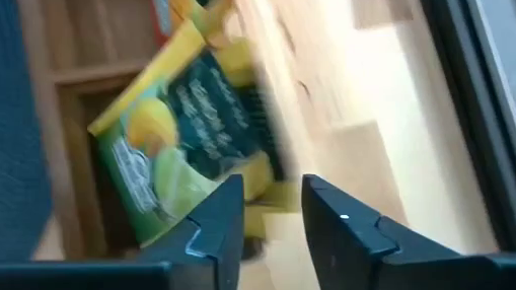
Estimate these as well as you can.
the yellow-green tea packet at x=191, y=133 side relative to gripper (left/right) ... Left
